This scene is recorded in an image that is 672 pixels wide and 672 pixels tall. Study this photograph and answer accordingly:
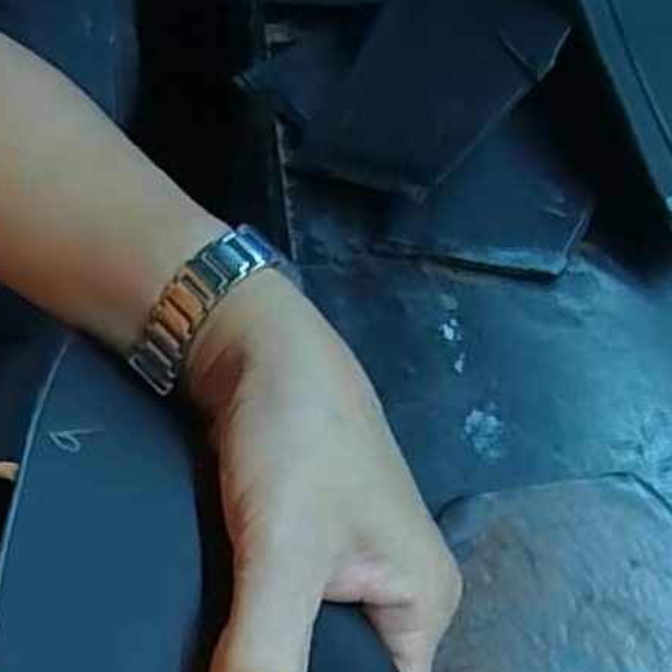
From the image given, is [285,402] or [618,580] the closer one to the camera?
[285,402]

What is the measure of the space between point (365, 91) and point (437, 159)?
0.060 m

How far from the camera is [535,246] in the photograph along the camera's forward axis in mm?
367

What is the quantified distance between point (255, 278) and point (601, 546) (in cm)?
14.0

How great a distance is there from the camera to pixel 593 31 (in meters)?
0.348

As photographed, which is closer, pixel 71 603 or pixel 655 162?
pixel 71 603

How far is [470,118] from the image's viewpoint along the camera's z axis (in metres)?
0.352

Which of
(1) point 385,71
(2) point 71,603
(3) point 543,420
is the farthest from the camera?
(1) point 385,71

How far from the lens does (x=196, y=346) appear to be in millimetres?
261

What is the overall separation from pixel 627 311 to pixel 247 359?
0.185 m

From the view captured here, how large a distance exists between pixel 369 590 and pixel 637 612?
9.7 cm

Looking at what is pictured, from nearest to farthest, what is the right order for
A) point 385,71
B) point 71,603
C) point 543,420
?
point 71,603 → point 543,420 → point 385,71

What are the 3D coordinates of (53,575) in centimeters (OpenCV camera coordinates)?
(-7.2, 6.1, 22.2)

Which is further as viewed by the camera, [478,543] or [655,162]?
[655,162]

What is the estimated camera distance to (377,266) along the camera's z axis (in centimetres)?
36.6

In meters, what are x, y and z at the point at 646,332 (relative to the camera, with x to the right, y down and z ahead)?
(0.124, -0.001, 0.354)

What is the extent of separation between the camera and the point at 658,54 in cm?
36.1

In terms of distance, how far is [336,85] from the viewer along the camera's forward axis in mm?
406

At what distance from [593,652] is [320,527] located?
107 millimetres

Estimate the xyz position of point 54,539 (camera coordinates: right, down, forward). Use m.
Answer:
(-0.074, 0.053, 0.226)

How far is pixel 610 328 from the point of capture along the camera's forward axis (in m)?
0.357

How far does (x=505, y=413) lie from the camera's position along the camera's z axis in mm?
333
